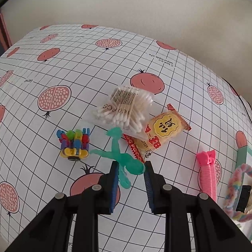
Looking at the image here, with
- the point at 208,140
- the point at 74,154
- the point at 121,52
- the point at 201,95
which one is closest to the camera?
the point at 74,154

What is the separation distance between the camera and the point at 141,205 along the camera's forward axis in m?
0.142

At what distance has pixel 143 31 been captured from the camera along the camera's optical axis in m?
0.360

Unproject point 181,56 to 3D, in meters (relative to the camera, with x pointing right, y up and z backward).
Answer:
(0.162, 0.210, -0.295)

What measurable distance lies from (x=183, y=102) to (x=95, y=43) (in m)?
0.274

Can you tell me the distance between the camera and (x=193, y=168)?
0.561 feet

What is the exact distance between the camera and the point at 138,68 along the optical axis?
244mm

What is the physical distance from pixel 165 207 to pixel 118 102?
136 mm

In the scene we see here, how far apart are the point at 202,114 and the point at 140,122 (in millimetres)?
155

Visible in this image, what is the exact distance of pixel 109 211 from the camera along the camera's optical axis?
0.203 ft

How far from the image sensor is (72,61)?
236 millimetres

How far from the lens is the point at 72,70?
223 millimetres

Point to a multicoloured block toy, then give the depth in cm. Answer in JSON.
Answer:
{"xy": [74, 142], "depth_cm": 13.3}

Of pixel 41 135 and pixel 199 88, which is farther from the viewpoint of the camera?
pixel 199 88

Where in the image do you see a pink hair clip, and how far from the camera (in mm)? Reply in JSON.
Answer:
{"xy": [206, 175], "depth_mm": 150}

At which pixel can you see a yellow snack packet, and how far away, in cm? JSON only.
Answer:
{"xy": [162, 130], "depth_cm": 16.3}

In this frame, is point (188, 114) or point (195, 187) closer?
point (195, 187)

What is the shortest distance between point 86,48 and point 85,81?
0.133 meters

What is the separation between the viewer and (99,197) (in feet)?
0.232

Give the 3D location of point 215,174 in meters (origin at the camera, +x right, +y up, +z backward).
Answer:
(0.146, -0.076, -0.148)
